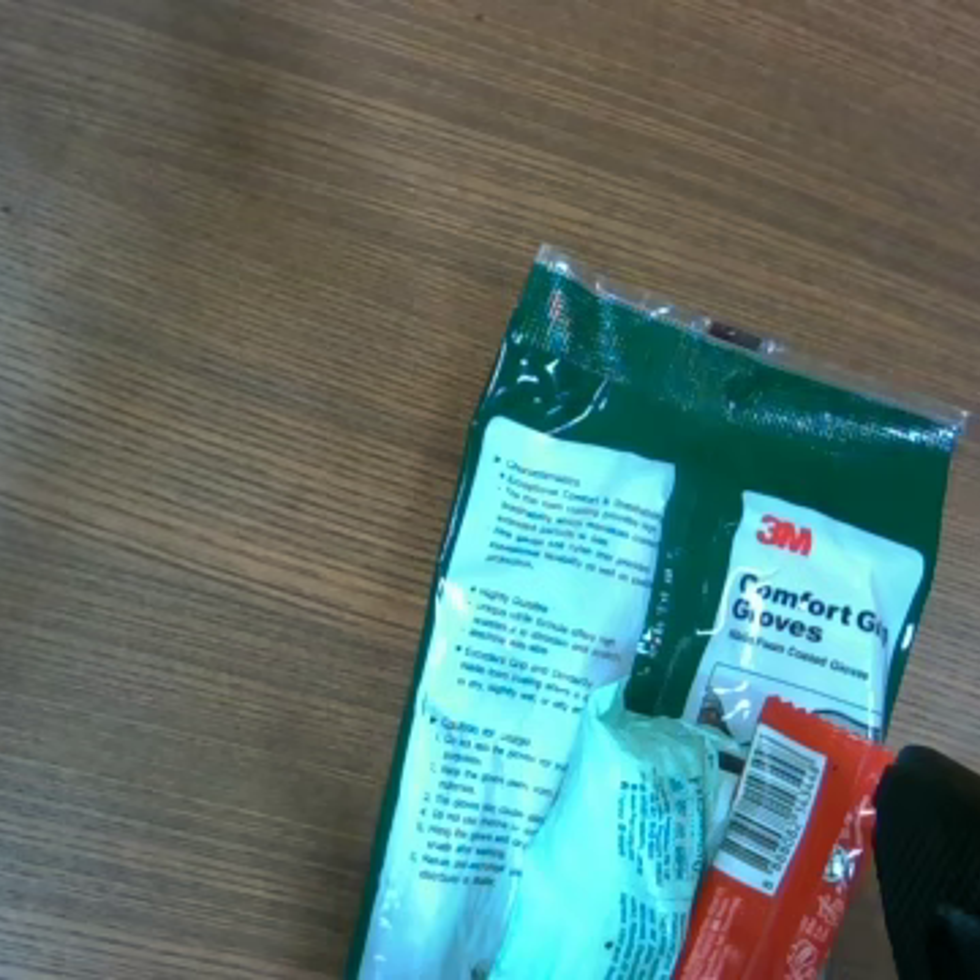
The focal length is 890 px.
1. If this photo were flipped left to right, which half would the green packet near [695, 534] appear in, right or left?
Left
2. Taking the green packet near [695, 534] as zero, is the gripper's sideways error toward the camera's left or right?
Left
